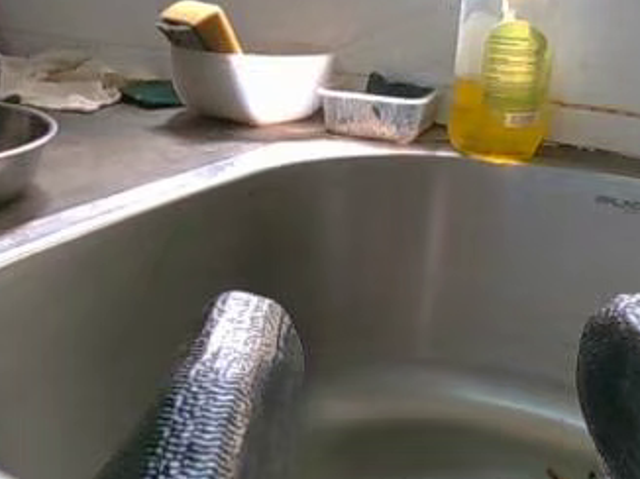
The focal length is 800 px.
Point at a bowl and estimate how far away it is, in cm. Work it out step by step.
Position in the image: (246, 89)
Edge pixels: (175, 83), (314, 90)
Size in the image = sqrt((314 - 175)**2 + (90 - 83)**2) = 139 px
Real size ~ 10.6 cm
Distance from the camera = focal length * real size / size in the image = 800 * 10.6 / 139 = 61.0 cm
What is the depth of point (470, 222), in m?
0.568
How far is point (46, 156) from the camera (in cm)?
47.6
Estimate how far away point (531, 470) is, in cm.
54.9
